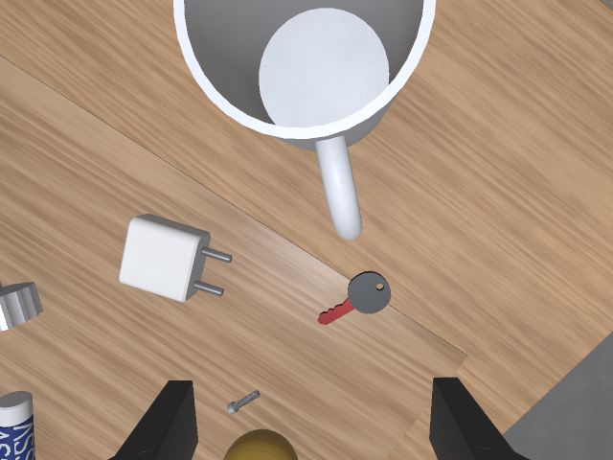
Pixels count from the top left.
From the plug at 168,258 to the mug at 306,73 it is 11cm.
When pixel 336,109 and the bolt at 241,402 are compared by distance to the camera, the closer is pixel 336,109.
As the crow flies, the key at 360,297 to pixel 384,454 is 10cm.
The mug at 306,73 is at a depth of 18cm.
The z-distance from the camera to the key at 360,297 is 20cm.
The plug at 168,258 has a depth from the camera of 19cm.
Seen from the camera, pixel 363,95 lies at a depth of 18cm.
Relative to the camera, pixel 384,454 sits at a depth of 21cm.
